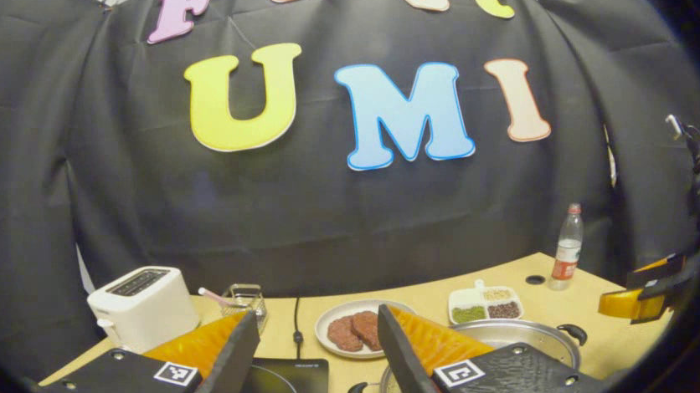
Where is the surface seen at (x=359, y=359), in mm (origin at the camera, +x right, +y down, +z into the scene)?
(29, 353, 425)

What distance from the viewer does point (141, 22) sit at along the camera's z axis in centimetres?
59.7

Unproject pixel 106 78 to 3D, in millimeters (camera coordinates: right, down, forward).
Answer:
(-885, -488, 580)

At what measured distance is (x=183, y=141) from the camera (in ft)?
2.137

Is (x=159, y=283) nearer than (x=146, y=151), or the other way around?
(x=159, y=283)

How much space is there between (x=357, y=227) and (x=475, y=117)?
53.2 cm

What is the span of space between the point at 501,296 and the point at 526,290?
9.1 cm

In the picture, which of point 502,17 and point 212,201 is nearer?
point 212,201

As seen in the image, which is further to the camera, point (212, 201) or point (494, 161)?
point (494, 161)

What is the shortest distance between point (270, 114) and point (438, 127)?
19.07 inches

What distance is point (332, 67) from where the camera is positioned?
0.702m

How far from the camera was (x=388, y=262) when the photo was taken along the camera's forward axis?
76.2cm

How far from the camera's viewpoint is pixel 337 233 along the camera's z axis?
0.738 meters

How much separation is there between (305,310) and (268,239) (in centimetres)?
24.6

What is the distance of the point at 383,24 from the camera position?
0.712 meters

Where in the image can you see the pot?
(520, 335)

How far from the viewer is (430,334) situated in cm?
11.5

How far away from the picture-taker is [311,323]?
0.565 metres
